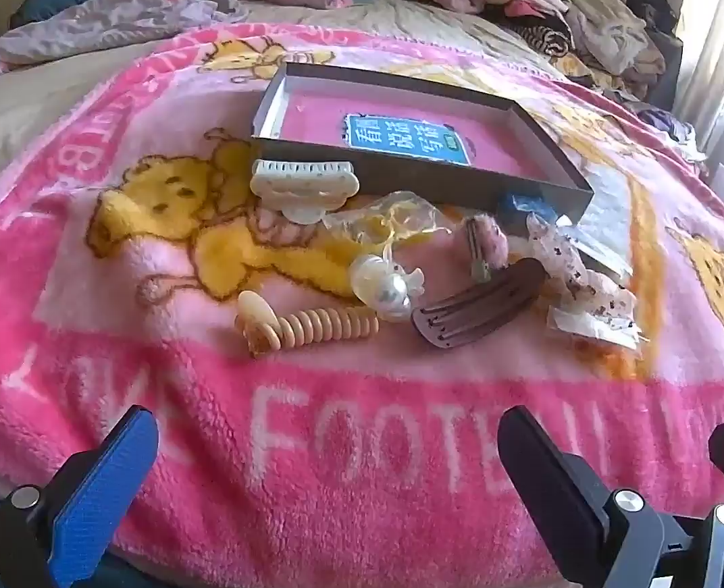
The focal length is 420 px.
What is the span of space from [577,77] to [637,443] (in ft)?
5.81

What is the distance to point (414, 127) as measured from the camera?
42.1 cm

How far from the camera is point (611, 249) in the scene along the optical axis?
0.34m

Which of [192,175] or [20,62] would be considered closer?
[192,175]

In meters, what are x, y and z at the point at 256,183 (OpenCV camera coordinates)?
(-0.071, -0.076, 0.273)

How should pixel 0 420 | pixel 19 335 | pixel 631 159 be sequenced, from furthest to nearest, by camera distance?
pixel 631 159
pixel 19 335
pixel 0 420

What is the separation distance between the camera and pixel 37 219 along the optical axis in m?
0.25

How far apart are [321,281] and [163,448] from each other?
136 millimetres

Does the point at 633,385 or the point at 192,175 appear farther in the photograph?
the point at 192,175

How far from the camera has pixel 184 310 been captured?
0.21 metres

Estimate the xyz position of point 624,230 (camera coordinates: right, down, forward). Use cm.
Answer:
(27.7, -6.6, 37.1)

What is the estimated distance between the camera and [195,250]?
0.25 m

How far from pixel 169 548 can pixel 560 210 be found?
1.256ft

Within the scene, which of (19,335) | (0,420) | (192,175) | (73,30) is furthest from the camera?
(73,30)

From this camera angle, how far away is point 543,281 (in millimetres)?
261

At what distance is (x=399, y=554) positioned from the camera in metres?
0.17

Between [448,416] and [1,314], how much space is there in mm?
280

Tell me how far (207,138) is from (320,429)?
28.4 centimetres

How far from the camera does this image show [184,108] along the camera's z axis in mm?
391

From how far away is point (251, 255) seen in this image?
25.8 cm

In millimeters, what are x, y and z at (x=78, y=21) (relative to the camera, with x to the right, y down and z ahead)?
(-659, -666, 664)

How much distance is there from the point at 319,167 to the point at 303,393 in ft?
0.53
